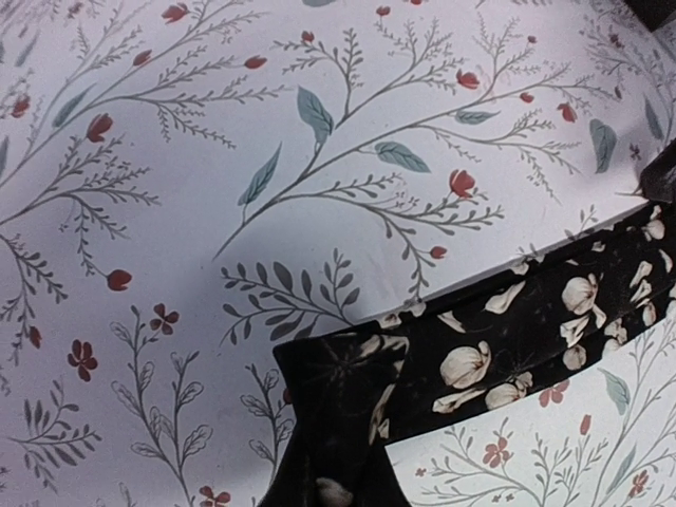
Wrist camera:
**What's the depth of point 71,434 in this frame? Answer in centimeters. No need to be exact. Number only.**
12

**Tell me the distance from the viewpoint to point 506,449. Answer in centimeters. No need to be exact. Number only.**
12

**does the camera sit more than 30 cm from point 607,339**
No

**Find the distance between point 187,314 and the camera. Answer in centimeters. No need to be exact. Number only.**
13

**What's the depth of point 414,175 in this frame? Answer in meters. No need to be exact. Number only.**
0.14

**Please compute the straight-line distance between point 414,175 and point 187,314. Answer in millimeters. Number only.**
102

